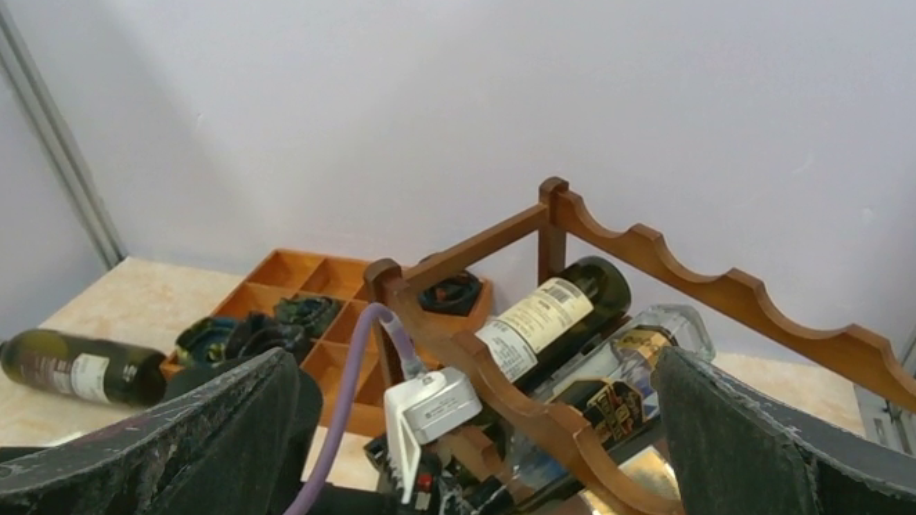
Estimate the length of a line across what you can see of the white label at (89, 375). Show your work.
Actual size ≈ 5.2 cm
Edges: (89, 355), (89, 399)
Apparent size = 399 - 355 = 44 px
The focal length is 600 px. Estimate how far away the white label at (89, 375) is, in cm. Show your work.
Depth = focal length · actual size / apparent size = 600 · 5.2 / 44 = 70.9 cm
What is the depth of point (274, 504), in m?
0.282
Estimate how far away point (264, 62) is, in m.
0.737
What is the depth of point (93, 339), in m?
0.725
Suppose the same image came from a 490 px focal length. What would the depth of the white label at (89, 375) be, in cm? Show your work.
Depth = focal length · actual size / apparent size = 490 · 5.2 / 44 = 57.9 cm
